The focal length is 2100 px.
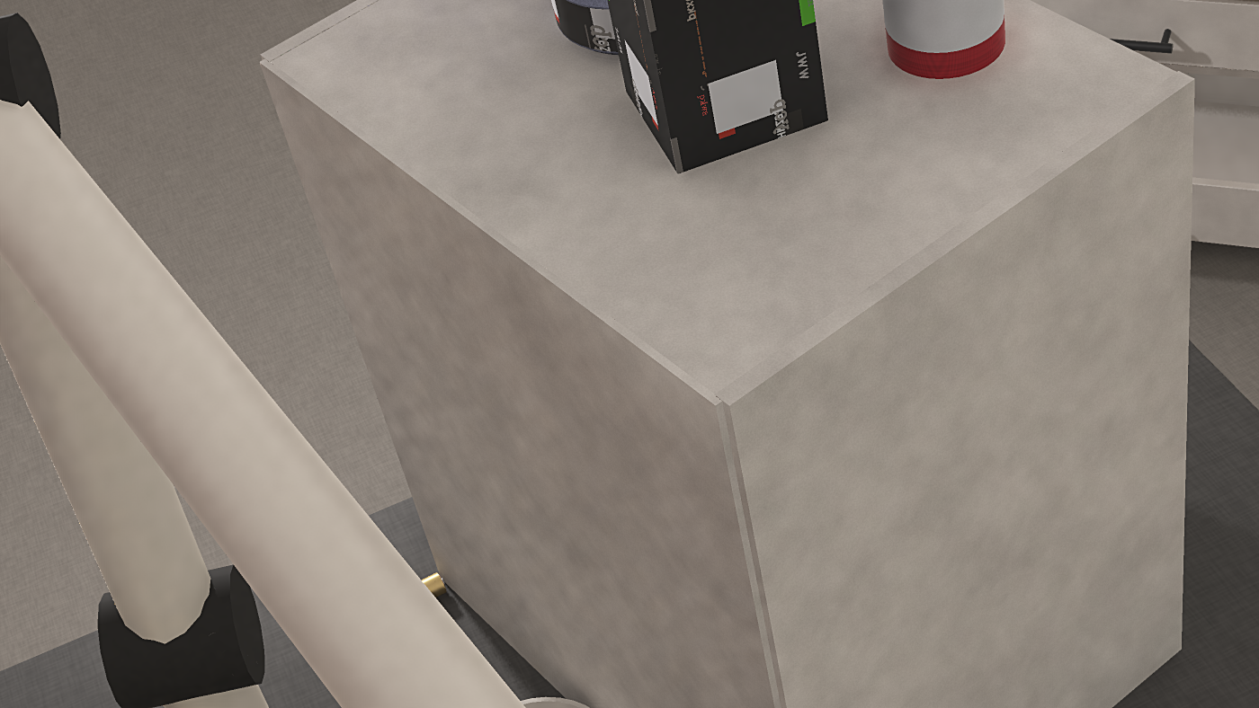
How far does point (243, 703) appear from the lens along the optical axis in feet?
3.700

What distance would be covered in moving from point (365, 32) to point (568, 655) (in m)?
0.379

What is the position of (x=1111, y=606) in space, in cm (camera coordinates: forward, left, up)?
(114.1, -26.2, -13.8)

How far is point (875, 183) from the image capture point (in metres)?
0.927

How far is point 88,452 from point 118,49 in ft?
8.225

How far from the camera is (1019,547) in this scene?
1045 millimetres

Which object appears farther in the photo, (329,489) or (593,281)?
(593,281)

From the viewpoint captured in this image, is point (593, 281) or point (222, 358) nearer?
point (222, 358)

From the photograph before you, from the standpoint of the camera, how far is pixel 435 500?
1.265 metres

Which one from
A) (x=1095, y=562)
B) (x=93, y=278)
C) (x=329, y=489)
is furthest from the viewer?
(x=1095, y=562)

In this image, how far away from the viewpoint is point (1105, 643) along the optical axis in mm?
1157

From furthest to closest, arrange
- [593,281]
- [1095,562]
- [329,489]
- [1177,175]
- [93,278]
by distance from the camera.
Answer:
[1095,562]
[1177,175]
[593,281]
[93,278]
[329,489]

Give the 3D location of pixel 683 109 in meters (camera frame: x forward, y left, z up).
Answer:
(0.931, -0.024, 0.109)

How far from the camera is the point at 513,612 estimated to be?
1262 millimetres

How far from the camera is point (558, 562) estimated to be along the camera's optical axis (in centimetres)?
113.2

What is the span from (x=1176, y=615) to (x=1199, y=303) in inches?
56.73

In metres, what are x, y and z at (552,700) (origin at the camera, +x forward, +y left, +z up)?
(1.232, 0.045, -0.203)

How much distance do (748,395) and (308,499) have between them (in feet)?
0.627

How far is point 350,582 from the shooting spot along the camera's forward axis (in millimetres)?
730

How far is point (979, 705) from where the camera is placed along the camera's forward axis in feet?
3.606

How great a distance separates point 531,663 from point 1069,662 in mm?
336

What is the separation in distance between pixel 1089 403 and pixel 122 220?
0.467m
